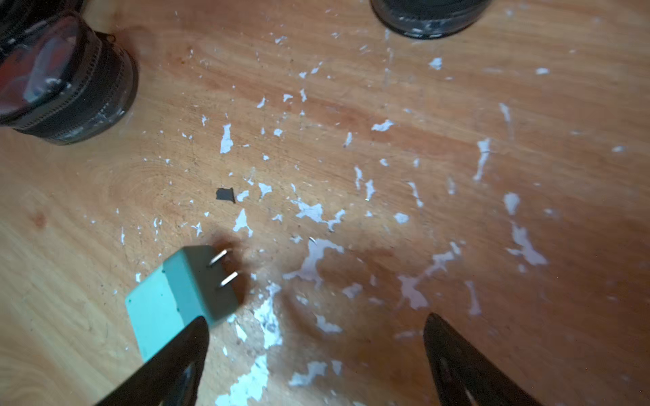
Query: Depth ordering question: the surface at <271, 74> in front of the surface at <496, 328> relative to the camera?
Result: No
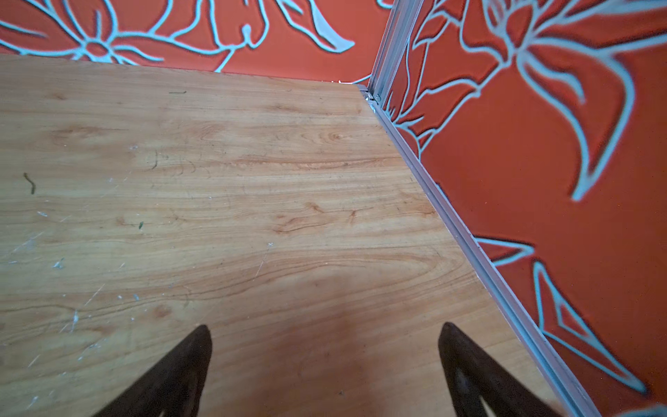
Query: Depth ordering question: the surface at <515, 252> in front of the surface at <170, 332> relative to the camera?
Result: No
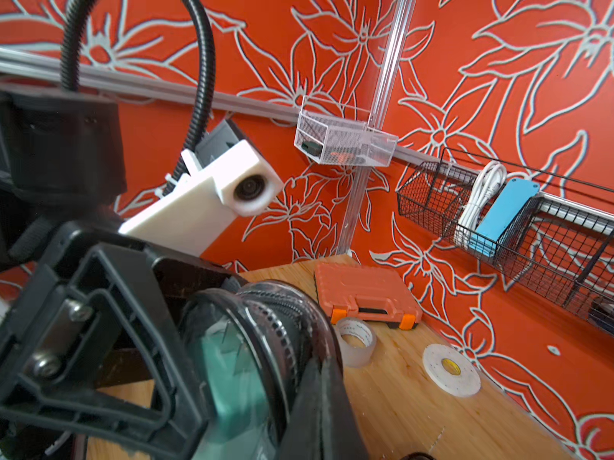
Query: Depth ordering question: the surface at <374, 377> in front of the surface at <397, 309> relative to the camera?
Result: Yes
